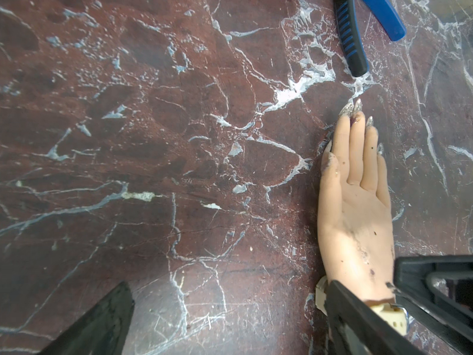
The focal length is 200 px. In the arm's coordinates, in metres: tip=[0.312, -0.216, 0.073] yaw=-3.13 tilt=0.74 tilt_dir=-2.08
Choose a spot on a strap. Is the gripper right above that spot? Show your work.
Strap: at (393, 315)
Going straight down, the gripper lands at: (195, 261)
Error right in the picture ≈ 0.143 m
Error up in the picture ≈ -0.042 m
Picture right, in the arm's axes = (cos(yaw), sin(yaw)) = (cos(-3.13), sin(-3.13)) = (-1.000, -0.012)
Picture up, in the arm's axes = (-sin(yaw), cos(yaw)) = (0.012, -1.000)
Move = error right × picture right + error up × picture up = 0.143 × (-1.000, -0.012) + (-0.042) × (0.012, -1.000) = (-0.144, 0.040) m
Target = tip + move = (0.312, -0.216) + (-0.144, 0.040) = (0.168, -0.176) m
Length of the move = √((-0.144)² + 0.040²) = 0.149 m
Lined up (within 0.02 m)? 0.149 ≥ 0.02, so no
